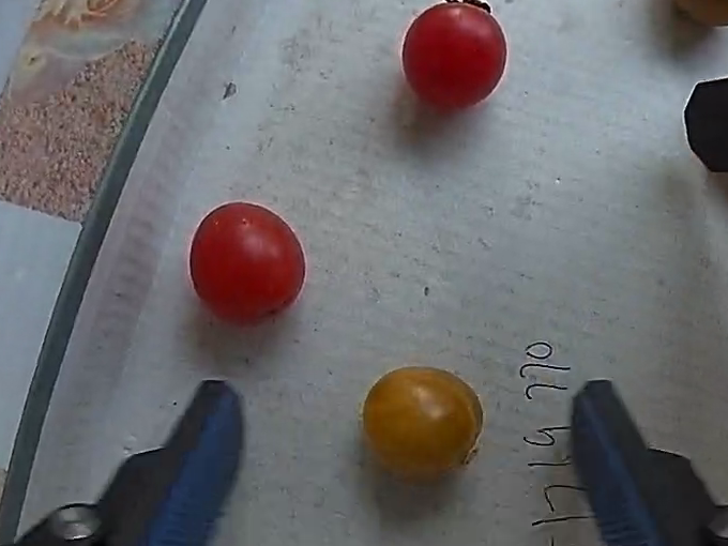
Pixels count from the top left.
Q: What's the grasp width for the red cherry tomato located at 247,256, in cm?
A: 2.1 cm.
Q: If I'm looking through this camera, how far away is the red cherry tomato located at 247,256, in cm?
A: 11.6 cm.
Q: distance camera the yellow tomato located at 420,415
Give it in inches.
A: 4.3 in.
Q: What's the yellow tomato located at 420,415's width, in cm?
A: 2.1 cm.
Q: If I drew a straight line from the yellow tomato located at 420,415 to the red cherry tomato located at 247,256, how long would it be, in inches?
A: 1.6 in.
